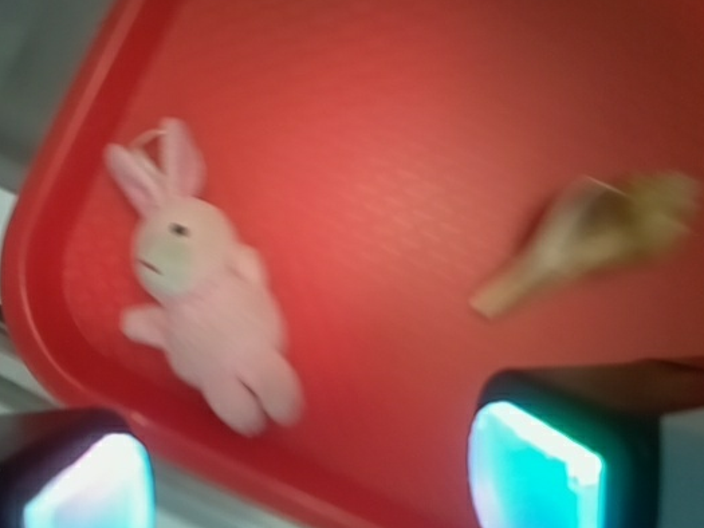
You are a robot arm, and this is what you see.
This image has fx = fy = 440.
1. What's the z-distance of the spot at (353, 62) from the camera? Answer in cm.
The camera is 19.2 cm from the spot at (353, 62).
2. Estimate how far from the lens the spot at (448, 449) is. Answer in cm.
I'd estimate 18.2 cm.
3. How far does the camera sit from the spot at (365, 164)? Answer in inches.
Roughly 7.4 in.
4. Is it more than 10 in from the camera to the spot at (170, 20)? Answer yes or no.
no
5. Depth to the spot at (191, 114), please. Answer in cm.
18.3 cm or so.
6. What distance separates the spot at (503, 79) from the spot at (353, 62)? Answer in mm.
approx 66 mm
